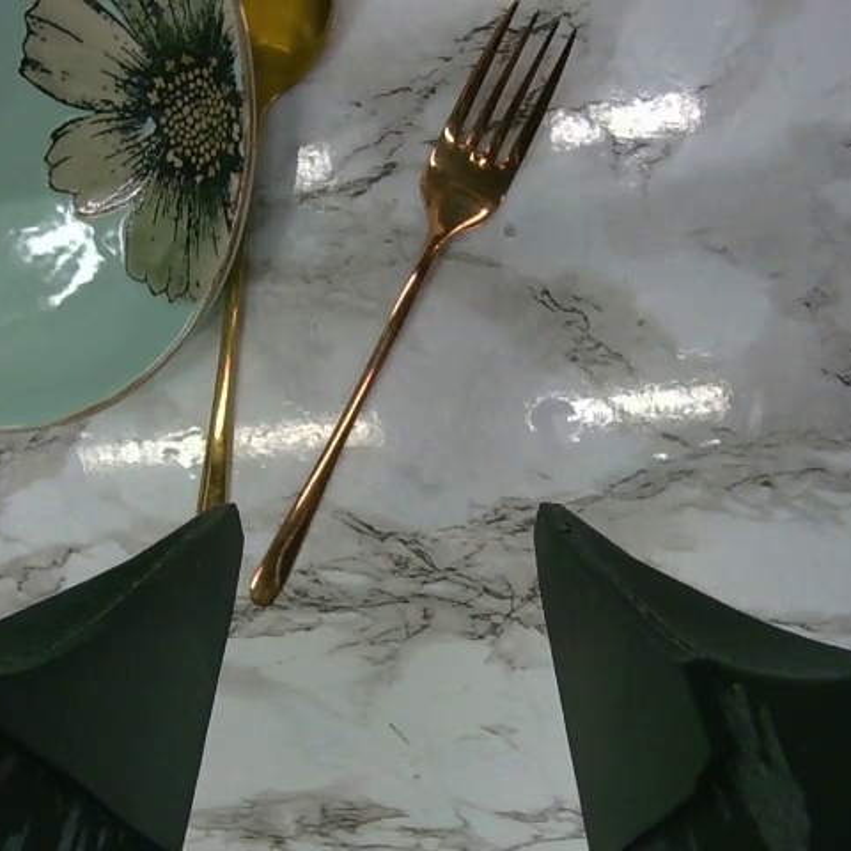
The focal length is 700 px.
> If you ran np.fliplr on the photo, which side would the mint-green saucer located at (16, 291) appear on, left or right?
right
> Is the pixel column number of the mint-green saucer located at (16, 291) higher than that of the image's centre column?
no
